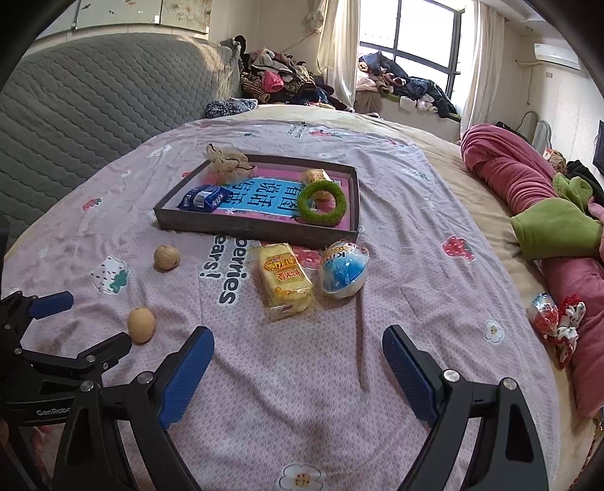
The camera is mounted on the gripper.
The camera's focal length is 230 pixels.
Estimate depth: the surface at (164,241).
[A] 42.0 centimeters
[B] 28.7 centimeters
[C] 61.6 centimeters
[B] 28.7 centimeters
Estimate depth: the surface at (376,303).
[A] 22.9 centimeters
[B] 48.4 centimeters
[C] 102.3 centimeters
[A] 22.9 centimeters
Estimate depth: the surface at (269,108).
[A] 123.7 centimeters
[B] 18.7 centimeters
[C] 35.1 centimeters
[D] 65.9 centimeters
[A] 123.7 centimeters
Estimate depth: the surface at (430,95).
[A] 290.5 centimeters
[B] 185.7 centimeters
[B] 185.7 centimeters
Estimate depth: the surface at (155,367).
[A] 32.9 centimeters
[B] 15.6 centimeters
[B] 15.6 centimeters
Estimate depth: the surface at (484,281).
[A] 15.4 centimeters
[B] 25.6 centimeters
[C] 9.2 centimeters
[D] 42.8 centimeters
[B] 25.6 centimeters
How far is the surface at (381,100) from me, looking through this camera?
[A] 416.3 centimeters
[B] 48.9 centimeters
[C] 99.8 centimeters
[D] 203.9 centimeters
[D] 203.9 centimeters
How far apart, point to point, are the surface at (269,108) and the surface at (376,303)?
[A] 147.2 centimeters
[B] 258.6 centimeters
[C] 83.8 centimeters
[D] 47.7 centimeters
[A] 147.2 centimeters
